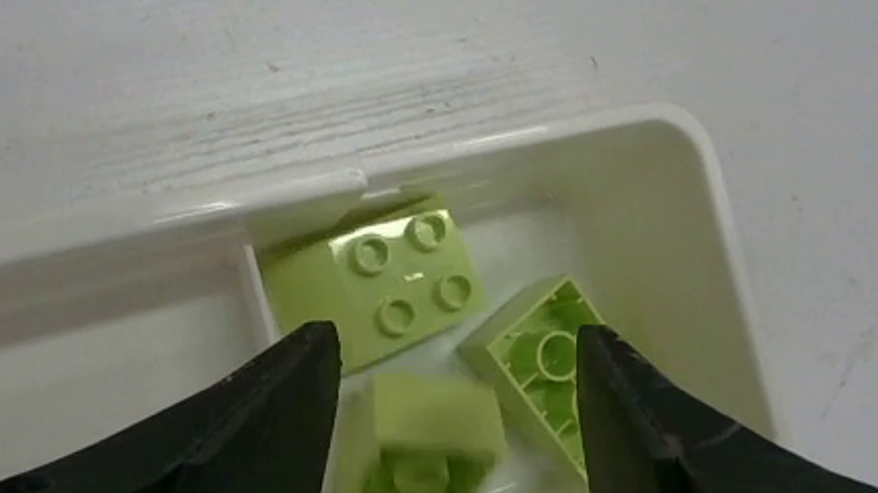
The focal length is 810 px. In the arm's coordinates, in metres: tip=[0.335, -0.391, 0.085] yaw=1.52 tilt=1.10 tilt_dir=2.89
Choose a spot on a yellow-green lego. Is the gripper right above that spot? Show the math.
Yellow-green lego: pixel (392, 278)
Spot straight below the gripper: (399, 354)
Gap right in the picture ≈ -0.002 m
Gap up in the picture ≈ 0.019 m
Picture right, in the arm's axes = (cos(yaw), sin(yaw)) = (cos(1.52), sin(1.52)) = (0.051, 0.999)
Picture up, in the arm's axes = (-sin(yaw), cos(yaw)) = (-0.999, 0.051)
Move = gap right × picture right + gap up × picture up = -0.002 × (0.051, 0.999) + 0.019 × (-0.999, 0.051) = (-0.019, -0.001) m
Goal = tip + move = (0.335, -0.391) + (-0.019, -0.001) = (0.316, -0.392) m
Distance to move = √((-0.019)² + (-0.001)²) = 0.019 m
Lined up (within 0.02 m)? 0.019 < 0.02, so yes
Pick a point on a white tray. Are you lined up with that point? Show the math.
White tray: pixel (5, 346)
Spot straight below the gripper: (399, 354)
Gap right in the picture ≈ -0.088 m
Gap up in the picture ≈ 0.002 m
Picture right, in the arm's axes = (cos(yaw), sin(yaw)) = (cos(1.52), sin(1.52)) = (0.051, 0.999)
Picture up, in the arm's axes = (-sin(yaw), cos(yaw)) = (-0.999, 0.051)
Move = gap right × picture right + gap up × picture up = -0.088 × (0.051, 0.999) + 0.002 × (-0.999, 0.051) = (-0.006, -0.088) m
Goal = tip + move = (0.335, -0.391) + (-0.006, -0.088) = (0.329, -0.479) m
Distance to move = √((-0.006)² + (-0.088)²) = 0.088 m
Lined up (within 0.02 m)? 0.088 ≥ 0.02, so no
